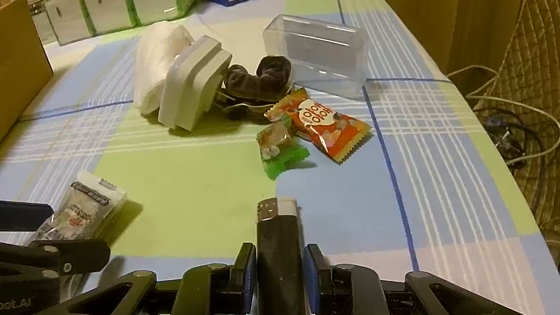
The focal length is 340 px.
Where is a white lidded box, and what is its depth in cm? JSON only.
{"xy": [189, 84], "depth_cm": 22.9}
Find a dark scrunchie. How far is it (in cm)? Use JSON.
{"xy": [261, 79], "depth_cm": 25.4}
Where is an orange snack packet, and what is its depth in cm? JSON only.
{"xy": [320, 124], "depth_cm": 23.5}
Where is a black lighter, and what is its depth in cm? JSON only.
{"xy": [280, 273], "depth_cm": 13.8}
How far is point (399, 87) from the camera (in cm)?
28.7
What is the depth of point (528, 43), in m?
0.56
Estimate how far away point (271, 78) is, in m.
0.26
